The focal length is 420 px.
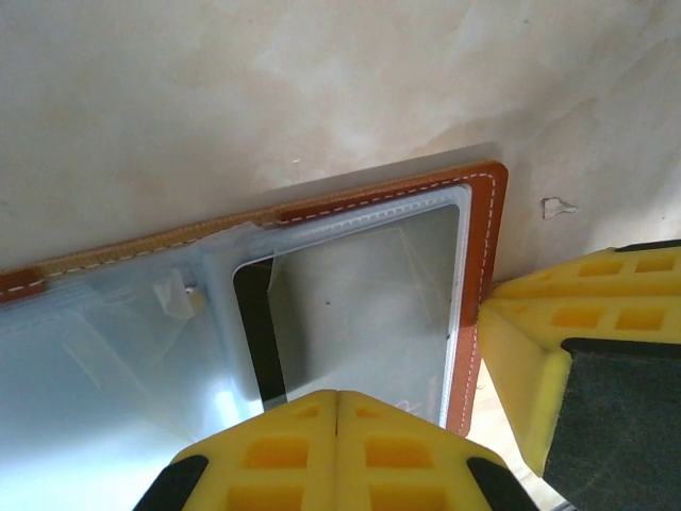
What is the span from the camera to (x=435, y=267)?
11.1cm

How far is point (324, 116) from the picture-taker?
0.270 feet

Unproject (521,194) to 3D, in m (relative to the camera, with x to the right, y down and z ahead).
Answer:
(0.052, -0.018, 0.115)

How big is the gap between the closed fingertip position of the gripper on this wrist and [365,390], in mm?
28

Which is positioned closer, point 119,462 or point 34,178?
point 34,178

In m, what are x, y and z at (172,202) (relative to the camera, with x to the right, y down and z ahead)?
(-0.030, -0.011, 0.078)

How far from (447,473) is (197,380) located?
59mm

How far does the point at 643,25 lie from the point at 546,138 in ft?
0.116

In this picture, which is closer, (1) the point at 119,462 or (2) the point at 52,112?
(2) the point at 52,112

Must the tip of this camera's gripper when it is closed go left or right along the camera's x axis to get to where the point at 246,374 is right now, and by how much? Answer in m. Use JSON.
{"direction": "left", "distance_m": 0.021}

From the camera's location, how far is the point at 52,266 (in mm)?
74

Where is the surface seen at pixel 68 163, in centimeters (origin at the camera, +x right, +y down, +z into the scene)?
(-4.4, -1.6, 6.8)

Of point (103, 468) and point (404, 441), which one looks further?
point (103, 468)

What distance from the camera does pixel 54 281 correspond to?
75 mm

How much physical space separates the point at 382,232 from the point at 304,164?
2.5 centimetres

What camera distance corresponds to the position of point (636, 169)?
13.1 cm

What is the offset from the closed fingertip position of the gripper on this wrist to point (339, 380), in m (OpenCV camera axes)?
(0.001, -0.001, 0.020)

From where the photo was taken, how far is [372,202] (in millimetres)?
94

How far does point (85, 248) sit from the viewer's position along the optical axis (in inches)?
2.98

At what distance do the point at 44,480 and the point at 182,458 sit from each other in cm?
5.4

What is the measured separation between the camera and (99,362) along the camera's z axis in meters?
0.085

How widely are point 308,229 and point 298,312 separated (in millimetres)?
21

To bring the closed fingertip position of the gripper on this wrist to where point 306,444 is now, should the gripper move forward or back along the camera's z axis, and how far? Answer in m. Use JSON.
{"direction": "back", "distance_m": 0.024}

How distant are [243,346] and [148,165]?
4.4 centimetres

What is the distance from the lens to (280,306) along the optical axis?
3.75 inches
